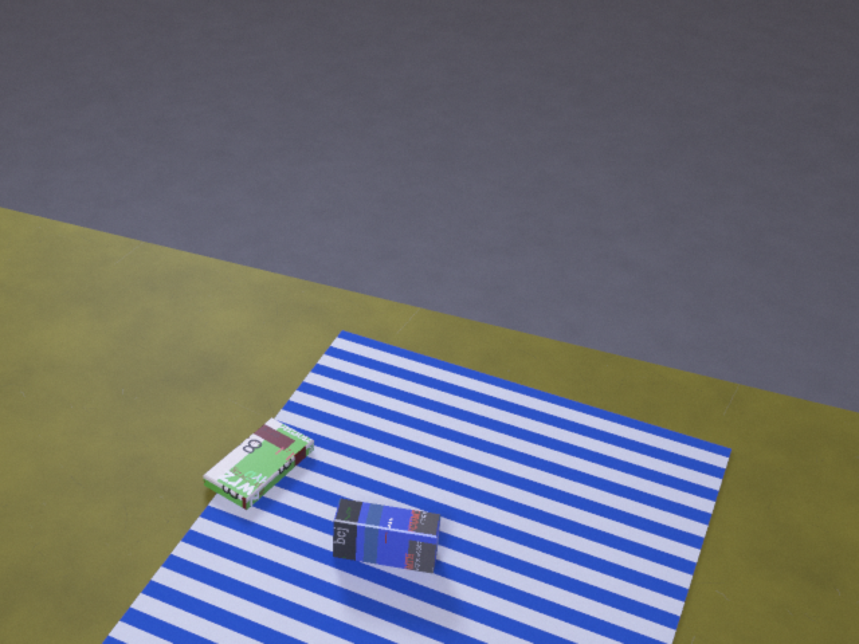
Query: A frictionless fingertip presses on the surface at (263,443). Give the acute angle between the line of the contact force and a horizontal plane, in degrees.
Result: about 90 deg
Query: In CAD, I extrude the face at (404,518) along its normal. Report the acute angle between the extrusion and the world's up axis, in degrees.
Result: about 0 deg
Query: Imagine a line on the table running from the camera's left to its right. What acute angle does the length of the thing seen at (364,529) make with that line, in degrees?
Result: about 8 deg
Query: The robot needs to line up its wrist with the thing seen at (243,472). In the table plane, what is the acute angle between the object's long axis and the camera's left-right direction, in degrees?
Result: about 57 deg
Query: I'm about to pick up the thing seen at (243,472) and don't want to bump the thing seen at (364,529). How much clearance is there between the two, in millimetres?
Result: about 52mm
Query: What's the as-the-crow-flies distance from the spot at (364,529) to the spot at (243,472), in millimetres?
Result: about 92mm
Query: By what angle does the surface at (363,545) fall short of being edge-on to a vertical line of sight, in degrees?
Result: about 0 deg
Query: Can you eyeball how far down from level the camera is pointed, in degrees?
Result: about 37 deg
